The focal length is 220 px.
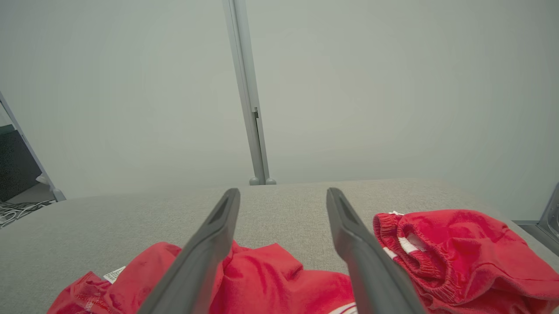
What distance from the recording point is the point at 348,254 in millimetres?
78

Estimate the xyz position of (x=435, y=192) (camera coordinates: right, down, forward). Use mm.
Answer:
(304, 34, 410)

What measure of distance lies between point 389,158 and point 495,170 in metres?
0.345

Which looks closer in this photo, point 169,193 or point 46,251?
point 46,251

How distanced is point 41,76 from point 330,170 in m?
1.129

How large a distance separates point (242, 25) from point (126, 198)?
566 millimetres

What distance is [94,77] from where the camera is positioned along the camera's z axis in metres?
0.742

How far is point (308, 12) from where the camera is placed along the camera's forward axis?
0.573m

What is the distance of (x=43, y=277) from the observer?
0.986 ft

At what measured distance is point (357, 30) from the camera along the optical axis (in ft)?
1.882

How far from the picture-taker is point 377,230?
0.287m

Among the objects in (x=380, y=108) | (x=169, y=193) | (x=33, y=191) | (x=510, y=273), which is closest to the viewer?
(x=510, y=273)

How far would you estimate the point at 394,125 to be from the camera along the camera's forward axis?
667 millimetres

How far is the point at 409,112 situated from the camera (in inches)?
25.36

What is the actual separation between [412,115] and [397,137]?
0.245 ft

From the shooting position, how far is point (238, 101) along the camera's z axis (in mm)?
722

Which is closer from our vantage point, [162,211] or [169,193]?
[162,211]

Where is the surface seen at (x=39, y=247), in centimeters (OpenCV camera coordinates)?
(-42.9, 13.2, 36.7)

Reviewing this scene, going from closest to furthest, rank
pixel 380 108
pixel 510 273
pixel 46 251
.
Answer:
1. pixel 510 273
2. pixel 46 251
3. pixel 380 108

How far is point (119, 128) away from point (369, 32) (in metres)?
0.913

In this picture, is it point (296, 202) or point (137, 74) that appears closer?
point (296, 202)

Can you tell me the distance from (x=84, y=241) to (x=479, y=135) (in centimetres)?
102.3

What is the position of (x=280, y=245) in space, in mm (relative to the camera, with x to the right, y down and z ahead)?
(3, 100, 306)
